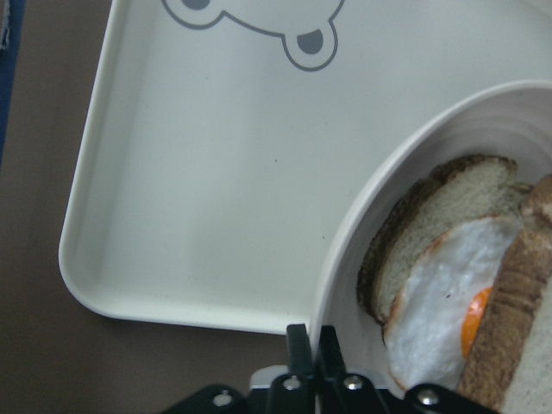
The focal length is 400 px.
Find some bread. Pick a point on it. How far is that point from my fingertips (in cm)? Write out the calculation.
Where the fingertips would meet: pixel (309, 352), depth ≈ 16.0 cm
Bread: pixel (470, 187), depth ≈ 18.5 cm
Forward = object depth − fingertip depth = 18.5 − 16.0 = 2.5 cm
Right of the fingertips ≈ 7.6 cm
Down from the fingertips ≈ -6.7 cm
Total distance = √(forward² + right² + down²) = √(2.5² + 7.6² + (-6.7)²) = 10.4 cm
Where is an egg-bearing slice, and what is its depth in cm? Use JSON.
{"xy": [457, 267], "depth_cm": 18.3}
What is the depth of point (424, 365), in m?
0.19
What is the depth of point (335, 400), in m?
0.11
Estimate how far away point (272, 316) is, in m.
0.25
